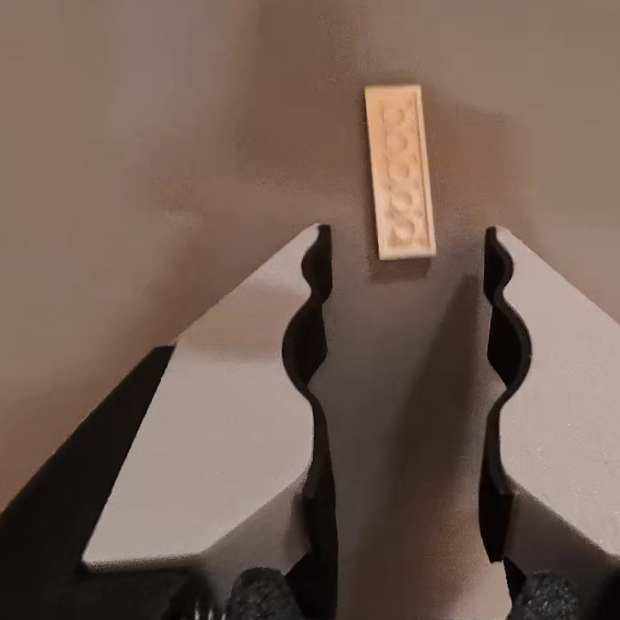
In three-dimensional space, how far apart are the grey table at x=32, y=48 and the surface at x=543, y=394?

about 6 inches

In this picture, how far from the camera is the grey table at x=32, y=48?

about 6 inches

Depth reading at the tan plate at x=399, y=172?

about 6 inches

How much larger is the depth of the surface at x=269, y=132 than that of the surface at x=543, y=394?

about 3 inches

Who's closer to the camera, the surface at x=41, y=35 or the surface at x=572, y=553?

the surface at x=572, y=553

